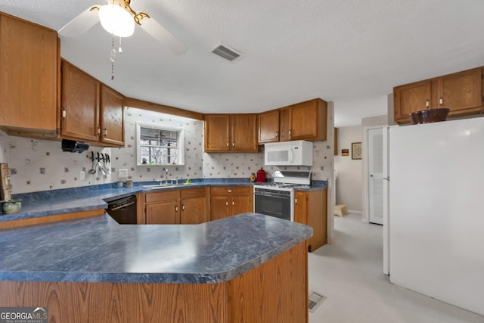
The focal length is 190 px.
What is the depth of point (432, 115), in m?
1.89
